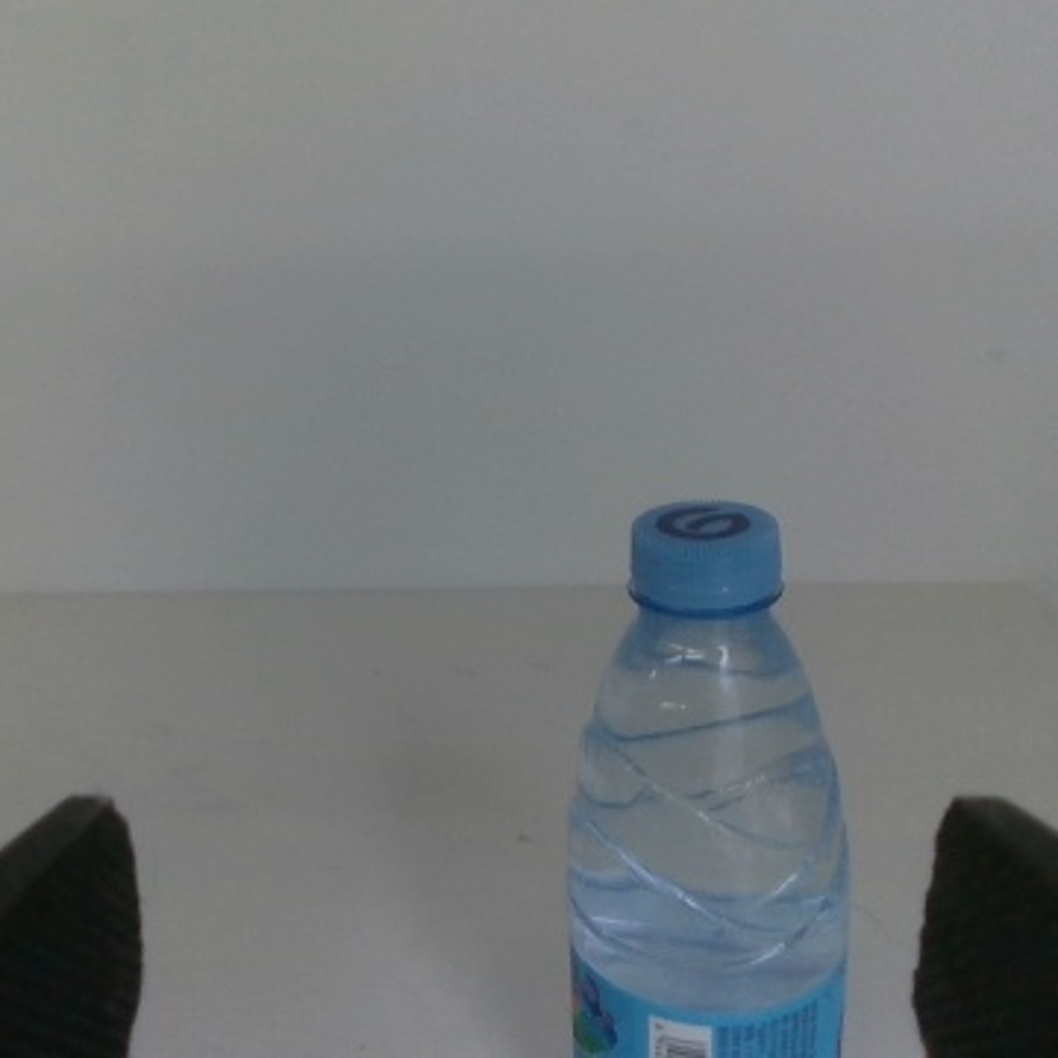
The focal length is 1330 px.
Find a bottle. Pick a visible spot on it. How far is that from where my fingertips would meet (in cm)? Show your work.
Where the fingertips would meet: pixel (536, 884), depth ≈ 11.9 cm
Bottle: pixel (709, 868), depth ≈ 27.9 cm
Forward = object depth − fingertip depth = 27.9 − 11.9 = 16.0 cm
Right of the fingertips ≈ 4.5 cm
Down from the fingertips ≈ 3.9 cm
Total distance = √(forward² + right² + down²) = √(16.0² + 4.5² + 3.9²) = 17.1 cm
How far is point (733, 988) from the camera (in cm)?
28.6
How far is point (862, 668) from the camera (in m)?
0.58
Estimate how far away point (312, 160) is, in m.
0.60
